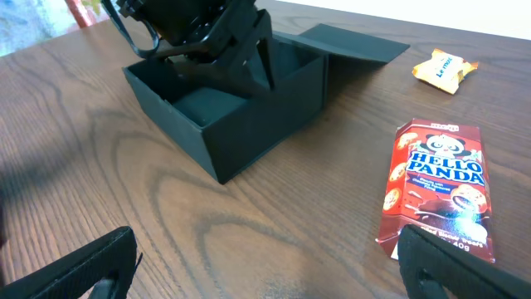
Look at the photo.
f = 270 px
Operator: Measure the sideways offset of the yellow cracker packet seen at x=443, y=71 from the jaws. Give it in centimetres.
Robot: Right by 24.5 cm
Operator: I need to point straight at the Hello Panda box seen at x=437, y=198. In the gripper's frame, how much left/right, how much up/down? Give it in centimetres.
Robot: Right by 13.5 cm / down by 5.0 cm
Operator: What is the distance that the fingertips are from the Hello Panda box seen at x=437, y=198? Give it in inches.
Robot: 6.9 in
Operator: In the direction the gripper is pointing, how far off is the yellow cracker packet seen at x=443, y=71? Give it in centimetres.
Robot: 30.7 cm
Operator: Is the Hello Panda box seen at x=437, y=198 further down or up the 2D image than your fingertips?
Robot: Up
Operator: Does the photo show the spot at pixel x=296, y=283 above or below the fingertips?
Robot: Below
